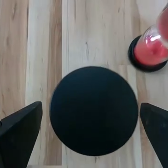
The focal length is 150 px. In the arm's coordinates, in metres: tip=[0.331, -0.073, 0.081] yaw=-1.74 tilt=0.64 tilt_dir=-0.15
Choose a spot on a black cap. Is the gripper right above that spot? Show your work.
Black cap: pixel (94, 109)
Going straight down, the gripper lands at: (91, 111)
Offset right in the picture: about 0.000 m
Offset up in the picture: about -0.003 m
Picture right, in the arm's axes = (cos(yaw), sin(yaw)) = (cos(-1.74), sin(-1.74)) = (-0.168, -0.986)
Picture up, in the arm's axes = (-sin(yaw), cos(yaw)) = (0.986, -0.168)
Move = offset right * picture right + offset up * picture up = 0.000 * (-0.168, -0.986) + (-0.003) * (0.986, -0.168) = (-0.003, 0.001) m
Goal = tip + move = (0.331, -0.073) + (-0.003, 0.001) = (0.328, -0.072) m
Distance to move = sqrt((-0.003)^2 + 0.001^2) = 0.003 m
Lined up (within 0.02 m)? 0.003 < 0.02, so yes
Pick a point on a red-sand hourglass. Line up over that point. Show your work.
Red-sand hourglass: pixel (151, 46)
Going straight down, the gripper lands at: (91, 111)
Offset right in the picture: about 0.059 m
Offset up in the picture: about 0.062 m
Picture right, in the arm's axes = (cos(yaw), sin(yaw)) = (cos(-1.74), sin(-1.74)) = (-0.168, -0.986)
Picture up, in the arm's axes = (-sin(yaw), cos(yaw)) = (0.986, -0.168)
Move = offset right * picture right + offset up * picture up = 0.059 * (-0.168, -0.986) + 0.062 * (0.986, -0.168) = (0.051, -0.069) m
Goal = tip + move = (0.331, -0.073) + (0.051, -0.069) = (0.382, -0.142) m
Distance to move = sqrt(0.051^2 + (-0.069)^2) = 0.086 m
Lined up before moving (within 0.02 m)? 0.086 >= 0.02, so no
